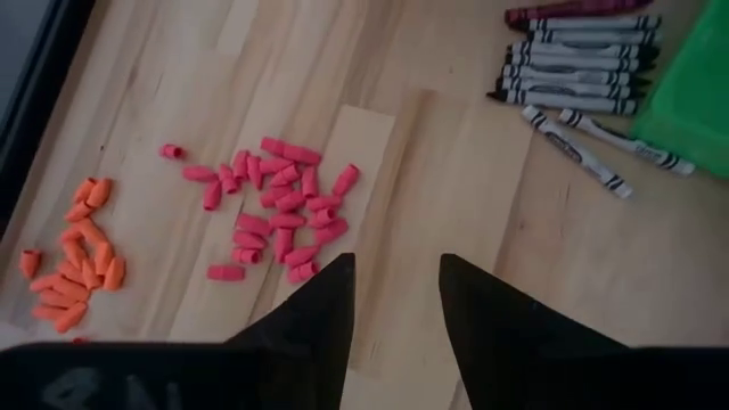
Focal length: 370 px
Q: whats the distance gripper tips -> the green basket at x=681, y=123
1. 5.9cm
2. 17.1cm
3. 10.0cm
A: 2. 17.1cm
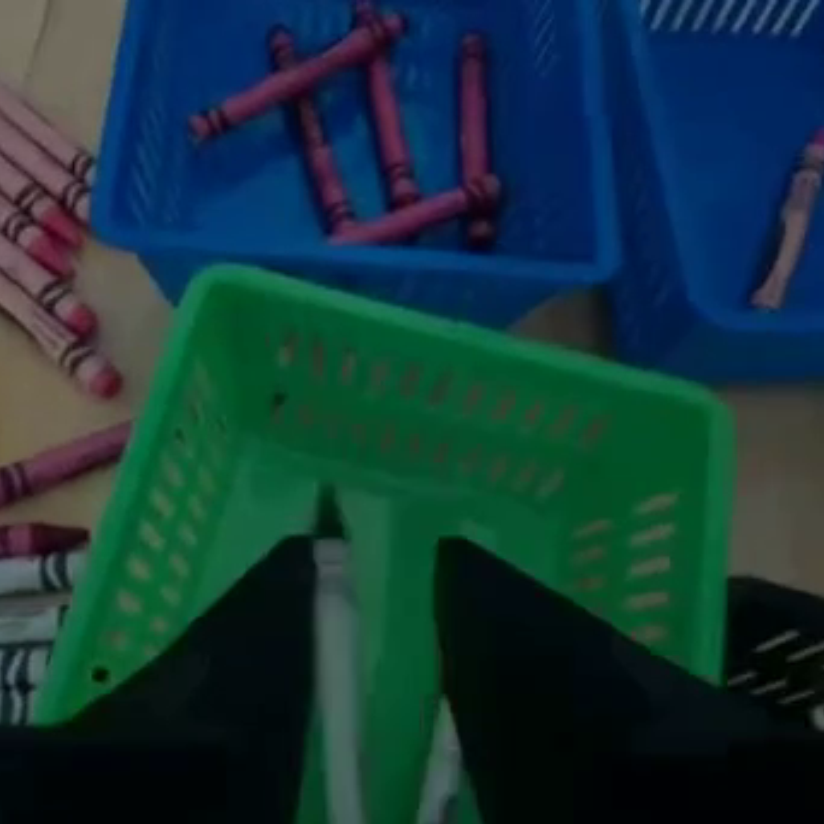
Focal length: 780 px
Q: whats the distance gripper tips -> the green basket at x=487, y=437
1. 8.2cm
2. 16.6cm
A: 1. 8.2cm
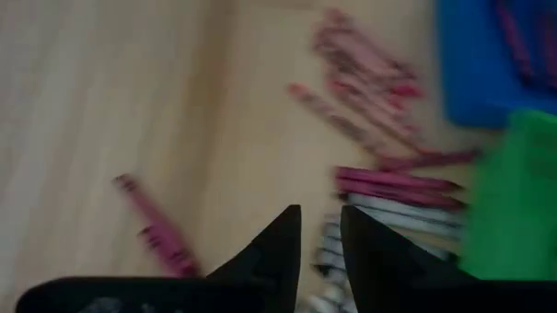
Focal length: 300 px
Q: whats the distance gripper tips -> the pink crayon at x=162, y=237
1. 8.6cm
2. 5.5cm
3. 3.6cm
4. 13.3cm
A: 4. 13.3cm
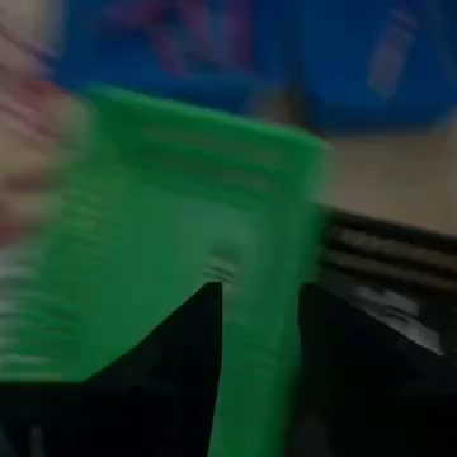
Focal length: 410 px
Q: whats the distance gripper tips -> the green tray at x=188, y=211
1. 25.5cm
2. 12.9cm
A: 2. 12.9cm
